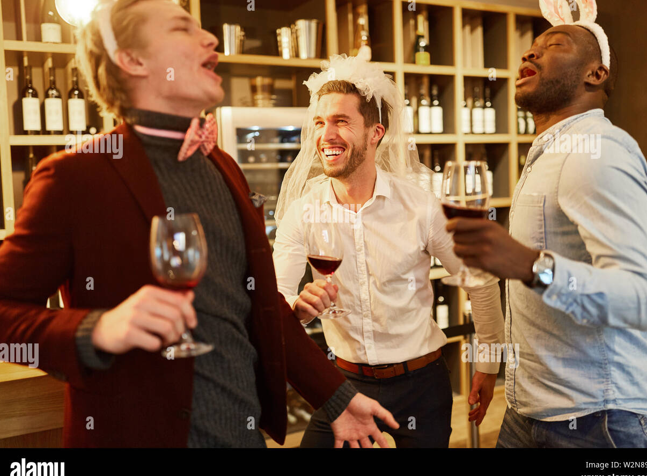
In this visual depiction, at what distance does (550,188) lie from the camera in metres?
1.41

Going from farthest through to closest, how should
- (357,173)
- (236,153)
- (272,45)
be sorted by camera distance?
(272,45) → (236,153) → (357,173)

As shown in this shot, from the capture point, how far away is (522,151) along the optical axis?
446cm

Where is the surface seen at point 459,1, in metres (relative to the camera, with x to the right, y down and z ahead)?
(0.91, -1.58, 3.87)

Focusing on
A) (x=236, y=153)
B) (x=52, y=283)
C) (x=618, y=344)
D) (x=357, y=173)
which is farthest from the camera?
(x=236, y=153)

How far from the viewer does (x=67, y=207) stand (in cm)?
106

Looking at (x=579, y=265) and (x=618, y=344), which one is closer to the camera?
(x=579, y=265)

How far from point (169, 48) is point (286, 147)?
2298 millimetres

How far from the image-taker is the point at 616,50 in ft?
14.0

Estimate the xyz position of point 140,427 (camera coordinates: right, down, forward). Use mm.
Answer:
(-347, 360, 1109)

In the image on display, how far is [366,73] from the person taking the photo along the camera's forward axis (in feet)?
7.15

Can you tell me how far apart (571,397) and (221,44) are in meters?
2.75

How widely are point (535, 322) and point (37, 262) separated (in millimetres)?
1157

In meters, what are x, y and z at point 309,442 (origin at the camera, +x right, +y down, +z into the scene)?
(-0.05, 0.66, 1.87)

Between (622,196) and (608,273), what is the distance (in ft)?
0.64

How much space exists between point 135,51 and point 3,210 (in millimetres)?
2225

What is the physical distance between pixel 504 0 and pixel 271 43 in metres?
1.93

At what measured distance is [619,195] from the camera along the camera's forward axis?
48.7 inches

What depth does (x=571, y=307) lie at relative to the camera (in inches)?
45.4

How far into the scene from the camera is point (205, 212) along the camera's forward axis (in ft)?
3.93

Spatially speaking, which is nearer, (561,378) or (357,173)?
(561,378)
